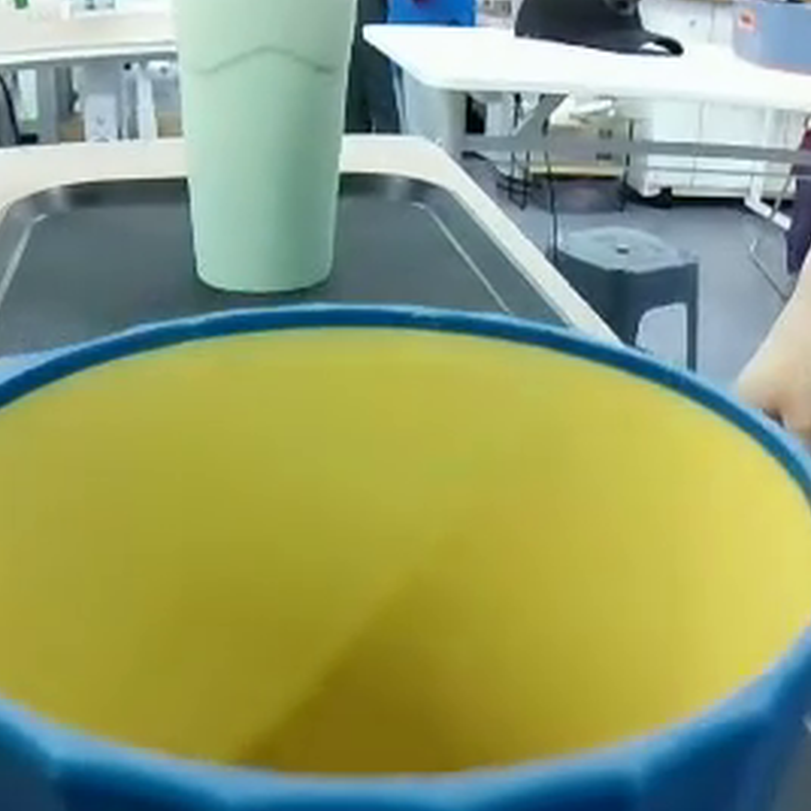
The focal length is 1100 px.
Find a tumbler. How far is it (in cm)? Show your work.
Position in the image: (261, 116)
Edges: (183, 119), (343, 119)
Size in pixels = 343 - 183 = 160 px
Physical size ≈ 7.4 cm
Depth = focal length * physical size / size in pixels = 1100 * 7.4 / 160 = 50.9 cm
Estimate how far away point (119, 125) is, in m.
1.63
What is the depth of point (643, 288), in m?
2.13
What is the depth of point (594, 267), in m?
2.13
